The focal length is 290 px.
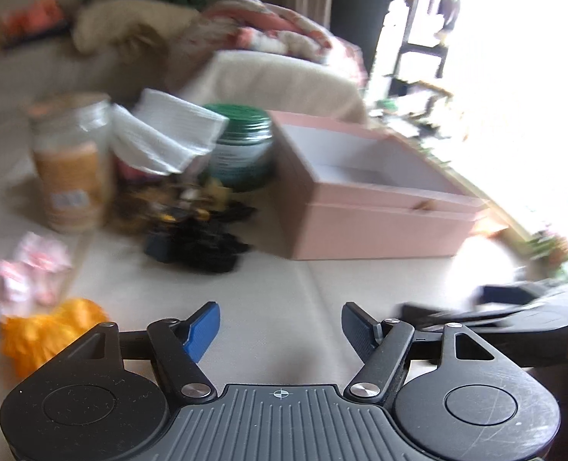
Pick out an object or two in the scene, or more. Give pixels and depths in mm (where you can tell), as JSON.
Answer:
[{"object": "green-lidded jar", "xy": [240, 146], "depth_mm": 238}, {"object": "pink-and-white fabric bow", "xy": [23, 276]}, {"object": "orange label", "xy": [72, 162], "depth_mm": 163}, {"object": "white cloth", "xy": [164, 135], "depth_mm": 191}, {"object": "pink box", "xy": [375, 223], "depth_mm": 218}]

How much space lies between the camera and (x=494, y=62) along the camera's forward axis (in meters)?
1.609

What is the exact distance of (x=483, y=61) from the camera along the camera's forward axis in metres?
1.712

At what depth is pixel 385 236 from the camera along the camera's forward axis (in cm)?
23.0

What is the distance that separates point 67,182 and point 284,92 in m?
0.336

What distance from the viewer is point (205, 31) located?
54.9 centimetres

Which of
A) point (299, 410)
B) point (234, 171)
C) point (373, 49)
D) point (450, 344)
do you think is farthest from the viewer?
point (373, 49)

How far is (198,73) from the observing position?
0.360 meters

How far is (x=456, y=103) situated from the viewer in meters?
1.713

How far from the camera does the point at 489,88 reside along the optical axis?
5.822 feet

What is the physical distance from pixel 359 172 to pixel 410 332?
1.130ft

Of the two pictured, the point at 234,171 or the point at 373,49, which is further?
the point at 373,49

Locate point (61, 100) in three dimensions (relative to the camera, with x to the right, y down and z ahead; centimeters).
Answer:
(-18.7, -11.2, 16.8)

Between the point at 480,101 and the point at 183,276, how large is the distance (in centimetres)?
274.1

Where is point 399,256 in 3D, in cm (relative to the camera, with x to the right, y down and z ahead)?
(10.7, 2.4, 25.1)

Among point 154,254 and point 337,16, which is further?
point 337,16

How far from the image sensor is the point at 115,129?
190 mm

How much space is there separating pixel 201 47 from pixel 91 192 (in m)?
0.561
